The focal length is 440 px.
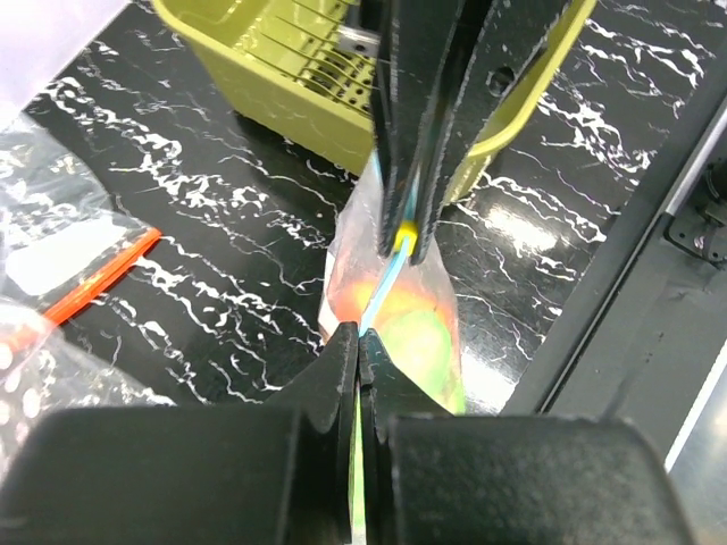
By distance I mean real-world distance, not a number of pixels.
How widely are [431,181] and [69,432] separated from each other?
15.3cm

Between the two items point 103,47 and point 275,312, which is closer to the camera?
point 275,312

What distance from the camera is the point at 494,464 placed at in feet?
0.11

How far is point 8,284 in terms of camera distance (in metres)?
0.47

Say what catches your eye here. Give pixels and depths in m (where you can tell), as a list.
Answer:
- red-orange strip (102, 273): 0.503 m
- narrow teal-blue zipper strip (384, 285)

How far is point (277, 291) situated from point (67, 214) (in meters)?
0.26

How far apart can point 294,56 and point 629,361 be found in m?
0.53

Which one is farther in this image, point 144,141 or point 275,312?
point 144,141

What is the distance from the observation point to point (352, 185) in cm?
53.7

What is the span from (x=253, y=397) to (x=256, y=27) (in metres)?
0.46

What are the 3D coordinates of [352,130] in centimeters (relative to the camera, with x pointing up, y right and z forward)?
(12.6, -1.1, 38.0)

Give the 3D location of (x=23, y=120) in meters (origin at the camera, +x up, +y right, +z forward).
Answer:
(0.189, -0.415, 0.532)

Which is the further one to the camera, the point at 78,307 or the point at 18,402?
the point at 78,307

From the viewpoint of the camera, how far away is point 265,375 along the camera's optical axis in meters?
0.48

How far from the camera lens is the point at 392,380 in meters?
0.10

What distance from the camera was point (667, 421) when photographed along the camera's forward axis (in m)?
0.45

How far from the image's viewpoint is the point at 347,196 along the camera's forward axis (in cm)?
53.5

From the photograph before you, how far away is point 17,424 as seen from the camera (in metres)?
0.42
